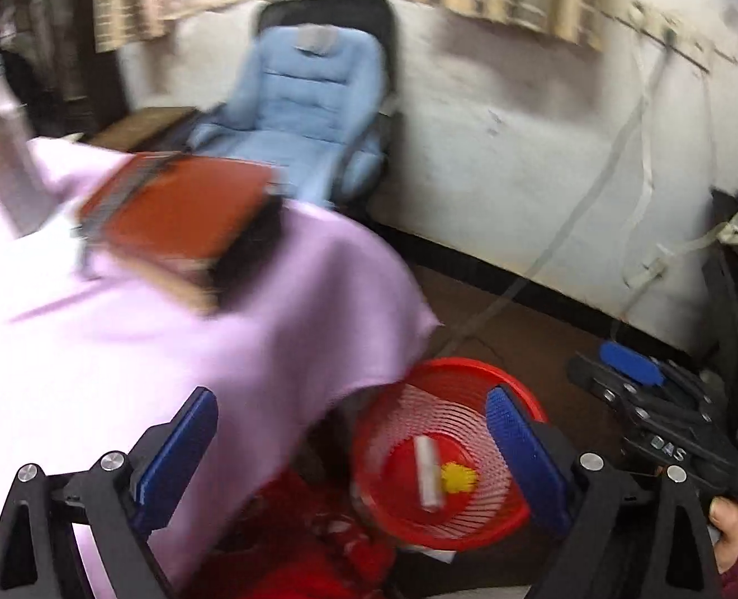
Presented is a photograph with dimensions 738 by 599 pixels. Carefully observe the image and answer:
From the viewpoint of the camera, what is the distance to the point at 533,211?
2.857ft

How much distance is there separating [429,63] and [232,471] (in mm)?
902

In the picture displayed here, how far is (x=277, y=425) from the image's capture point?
0.547 ft

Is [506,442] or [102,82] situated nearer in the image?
[506,442]

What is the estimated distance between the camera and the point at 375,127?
2.189 ft

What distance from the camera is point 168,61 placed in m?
1.002

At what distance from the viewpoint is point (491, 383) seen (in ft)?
1.198

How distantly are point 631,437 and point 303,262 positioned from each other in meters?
0.196

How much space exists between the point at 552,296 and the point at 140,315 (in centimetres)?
115.1

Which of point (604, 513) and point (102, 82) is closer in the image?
point (604, 513)

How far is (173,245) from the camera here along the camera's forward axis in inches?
5.31

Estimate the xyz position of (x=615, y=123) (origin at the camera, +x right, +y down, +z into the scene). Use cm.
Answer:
(58.8, -40.9, 57.5)

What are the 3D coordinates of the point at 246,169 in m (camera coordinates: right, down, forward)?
(-0.063, -0.067, 0.161)

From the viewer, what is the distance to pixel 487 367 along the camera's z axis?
361 millimetres

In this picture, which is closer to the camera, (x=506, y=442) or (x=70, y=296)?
(x=506, y=442)

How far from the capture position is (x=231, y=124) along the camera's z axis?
84.6 centimetres

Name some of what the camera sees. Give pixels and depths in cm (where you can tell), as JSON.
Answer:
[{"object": "yellow fluffy scrap", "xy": [458, 478], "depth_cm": 40.2}, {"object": "red mesh basket", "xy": [455, 366]}, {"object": "red-brown book", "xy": [178, 215], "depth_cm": 14.5}, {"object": "purple cloth", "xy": [128, 327], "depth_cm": 15.1}, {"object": "small white box", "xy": [426, 473], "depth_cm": 36.2}]

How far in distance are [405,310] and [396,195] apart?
2.925ft
